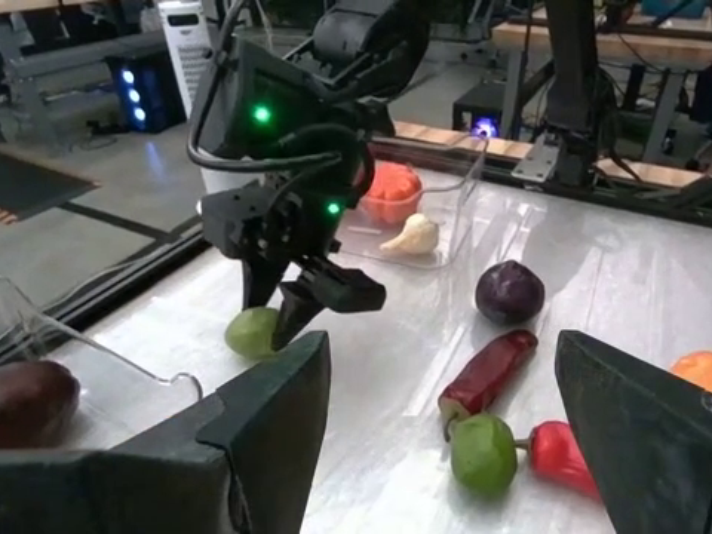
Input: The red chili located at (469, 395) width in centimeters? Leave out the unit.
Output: 3.5
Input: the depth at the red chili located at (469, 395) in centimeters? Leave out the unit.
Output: 36.3
